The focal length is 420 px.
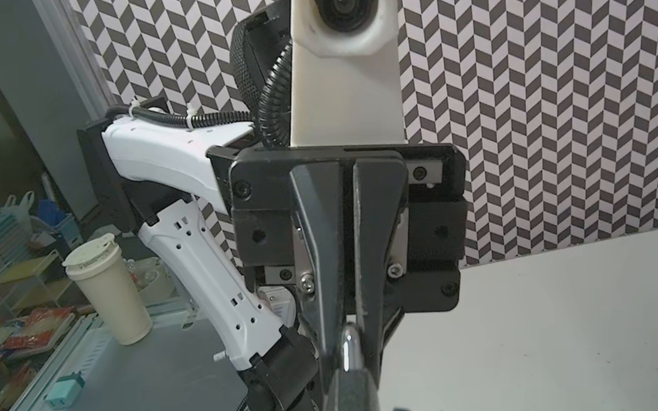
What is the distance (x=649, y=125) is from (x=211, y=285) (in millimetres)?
743

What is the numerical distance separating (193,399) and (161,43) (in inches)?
21.04

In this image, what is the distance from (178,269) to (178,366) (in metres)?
0.332

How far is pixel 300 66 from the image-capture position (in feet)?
0.510

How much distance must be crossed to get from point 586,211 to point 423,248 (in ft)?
2.389

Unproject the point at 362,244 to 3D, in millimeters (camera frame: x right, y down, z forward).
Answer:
(12, 12, 139)

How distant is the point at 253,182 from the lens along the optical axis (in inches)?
6.89

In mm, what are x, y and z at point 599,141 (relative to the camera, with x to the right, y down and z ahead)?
(472, -106, 711)

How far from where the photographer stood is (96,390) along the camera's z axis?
29.44 inches

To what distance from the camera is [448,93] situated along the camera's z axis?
691 millimetres

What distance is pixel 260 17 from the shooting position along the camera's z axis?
8.85 inches

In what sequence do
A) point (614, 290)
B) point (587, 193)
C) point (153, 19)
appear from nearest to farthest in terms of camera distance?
point (614, 290), point (153, 19), point (587, 193)

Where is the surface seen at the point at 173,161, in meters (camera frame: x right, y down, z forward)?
(-0.133, -0.035, 0.371)

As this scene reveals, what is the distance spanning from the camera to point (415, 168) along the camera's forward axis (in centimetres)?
18.6

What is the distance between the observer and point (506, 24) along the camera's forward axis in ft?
2.094

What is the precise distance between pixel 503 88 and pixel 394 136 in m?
0.590

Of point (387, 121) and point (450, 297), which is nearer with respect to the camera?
point (387, 121)

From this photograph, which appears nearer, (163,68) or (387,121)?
(387,121)

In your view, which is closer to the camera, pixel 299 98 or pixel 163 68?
pixel 299 98

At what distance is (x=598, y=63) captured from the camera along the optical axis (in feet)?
2.153

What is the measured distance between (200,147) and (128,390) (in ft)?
1.851

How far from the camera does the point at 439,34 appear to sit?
651 mm

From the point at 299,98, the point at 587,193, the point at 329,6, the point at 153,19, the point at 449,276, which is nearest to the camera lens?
the point at 329,6
